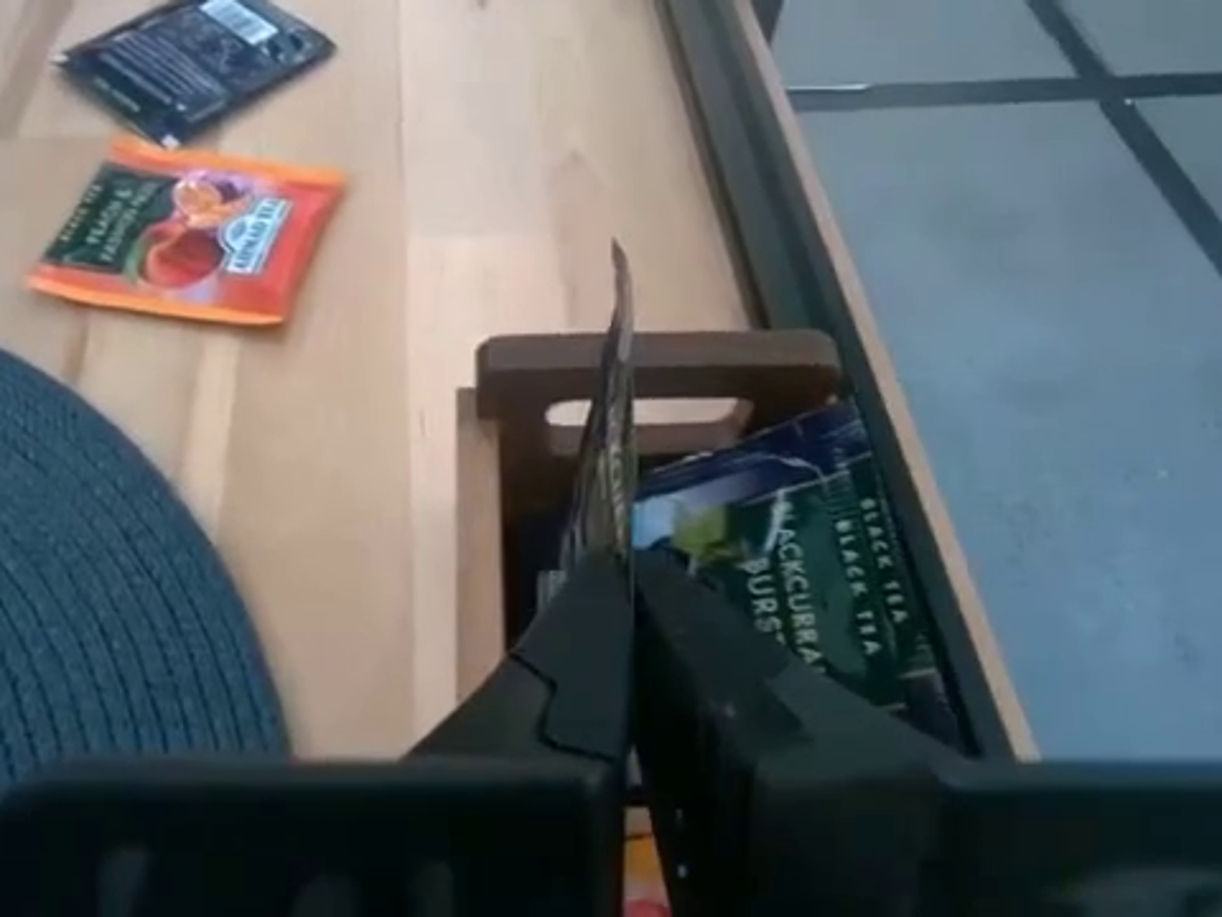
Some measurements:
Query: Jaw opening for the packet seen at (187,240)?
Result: 0.076 metres
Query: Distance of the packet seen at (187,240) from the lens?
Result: 0.245 metres
